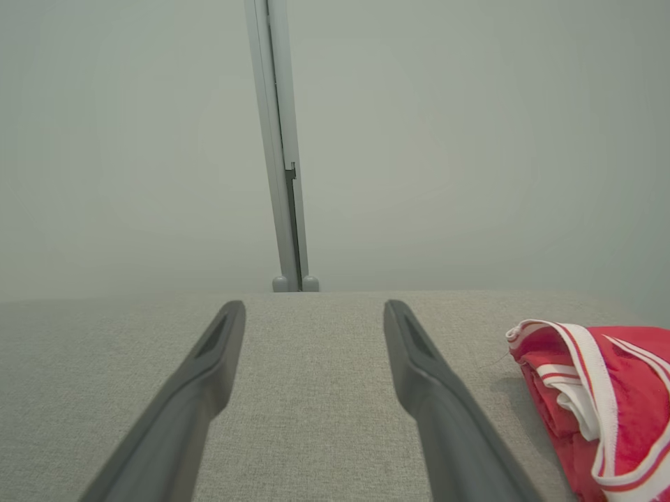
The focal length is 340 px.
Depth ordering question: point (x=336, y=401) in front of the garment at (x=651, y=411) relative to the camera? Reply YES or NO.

NO

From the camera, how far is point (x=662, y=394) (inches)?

Approximately 8.5 in.

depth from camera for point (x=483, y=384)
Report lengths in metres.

It's roughly 0.310 m from the lens.

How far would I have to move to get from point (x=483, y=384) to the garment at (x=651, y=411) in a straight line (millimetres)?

Straight line: 119 mm.

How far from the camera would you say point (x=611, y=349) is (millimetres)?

It's about 248 mm away.

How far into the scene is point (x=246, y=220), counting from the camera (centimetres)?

Point (x=246, y=220) sits about 78.5 cm away.

